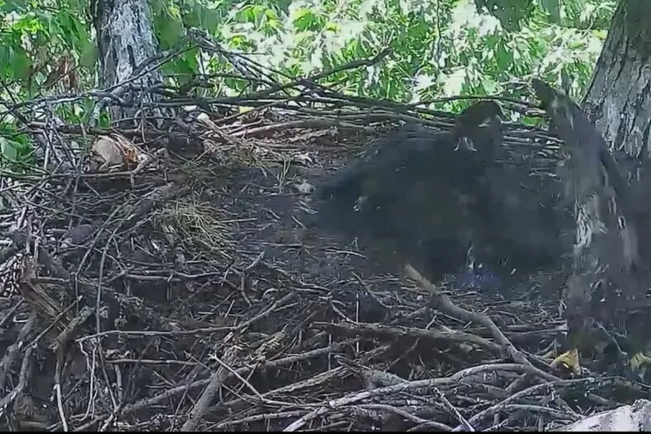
For a 0.7 m opening, is the juvenile bald eagle near x=418, y=191 narrow enough? Reply YES or NO.
YES
What is the distance between the camera and the bald eagle nest? Tell me briefly.
Estimated at 3.43 m.
Find the distance between the large tree trunk near x=121, y=9 and the camera. Tell me briefly.
It's 4.60 m away.
I want to know how far the juvenile bald eagle near x=418, y=191 is from the camera. Tell me briefly.
Around 3.74 m.
